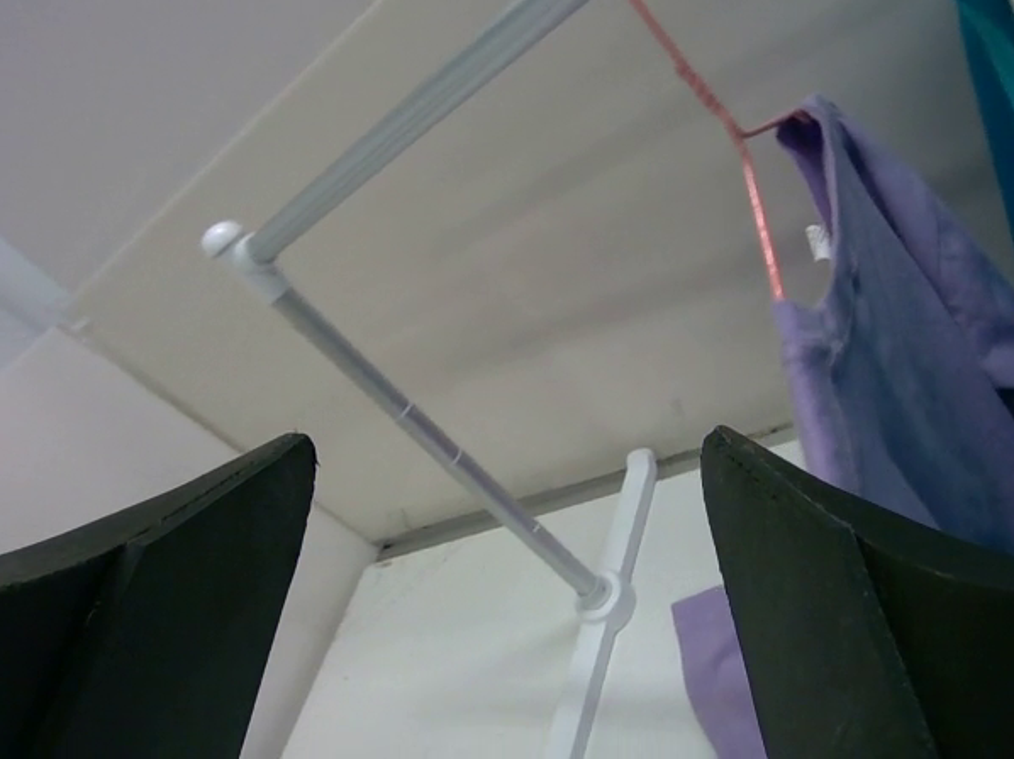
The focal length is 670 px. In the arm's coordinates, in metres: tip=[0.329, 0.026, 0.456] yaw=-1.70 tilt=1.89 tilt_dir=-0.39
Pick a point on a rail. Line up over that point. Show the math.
Rail: at (424, 107)
Spot straight below the gripper: below the image
Error right in the image ≈ -0.009 m
Error up in the image ≈ 0.236 m
Image right, in the arm's axes = (cos(yaw), sin(yaw)) = (cos(-1.70), sin(-1.70)) = (-0.129, -0.992)
Image up, in the arm's axes = (-sin(yaw), cos(yaw)) = (0.992, -0.129)
Move = error right × image right + error up × image up = -0.009 × (-0.129, -0.992) + 0.236 × (0.992, -0.129) = (0.235, -0.022) m
Goal = tip + move = (0.329, 0.026) + (0.235, -0.022) = (0.564, 0.004) m
Distance to move = √(0.235² + (-0.022)²) = 0.236 m
Lined up already (within 0.02 m)? 0.236 ≥ 0.02, so no
